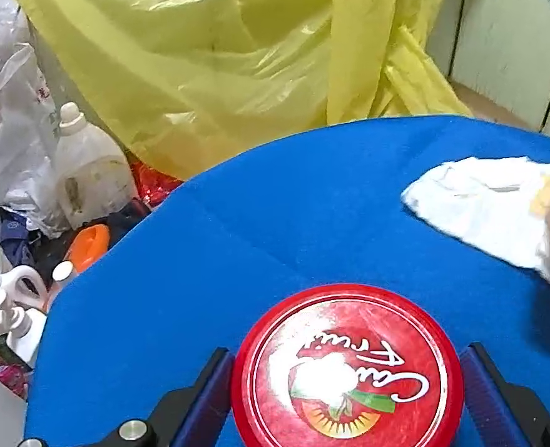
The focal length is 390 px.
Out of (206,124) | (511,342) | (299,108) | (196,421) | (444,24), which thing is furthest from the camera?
(444,24)

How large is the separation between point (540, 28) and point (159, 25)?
1071mm

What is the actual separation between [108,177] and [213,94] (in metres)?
0.331

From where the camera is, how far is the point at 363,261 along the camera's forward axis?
19.2 centimetres

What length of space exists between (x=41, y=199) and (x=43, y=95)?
0.246 metres

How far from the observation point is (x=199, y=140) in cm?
90.9

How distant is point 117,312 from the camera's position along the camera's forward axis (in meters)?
0.181

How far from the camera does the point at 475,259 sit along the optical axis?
7.35 inches

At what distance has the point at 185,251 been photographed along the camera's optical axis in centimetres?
20.9

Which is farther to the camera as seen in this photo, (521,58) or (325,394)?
(521,58)

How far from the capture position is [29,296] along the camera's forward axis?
0.649m

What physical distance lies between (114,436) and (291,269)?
13.2 cm

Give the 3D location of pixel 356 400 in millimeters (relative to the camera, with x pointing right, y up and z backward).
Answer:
(22, -50, -99)

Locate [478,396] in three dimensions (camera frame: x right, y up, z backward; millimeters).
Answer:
(54, -47, -86)

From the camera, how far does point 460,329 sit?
0.157 metres

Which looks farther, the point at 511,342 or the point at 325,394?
the point at 511,342

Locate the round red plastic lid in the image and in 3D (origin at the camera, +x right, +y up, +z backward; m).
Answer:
(346, 391), at (0.019, -0.048, -0.101)

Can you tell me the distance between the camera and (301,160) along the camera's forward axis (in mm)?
263

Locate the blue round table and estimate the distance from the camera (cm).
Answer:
[286, 222], 21.8 cm
